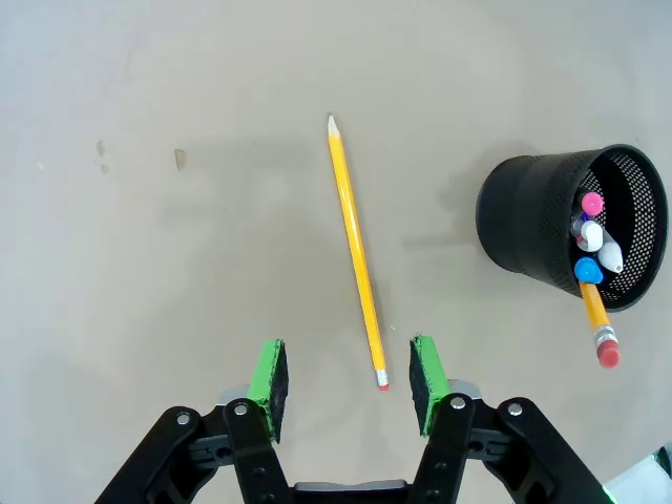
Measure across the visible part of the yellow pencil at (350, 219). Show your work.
Physical size ≈ 18.0 cm
Edges: (330, 114), (384, 390)
Size in the image = √((384 − 330)² + (390 − 114)²) = 281 px
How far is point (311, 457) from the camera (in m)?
0.257
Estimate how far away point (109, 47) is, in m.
0.197
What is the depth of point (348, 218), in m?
0.225
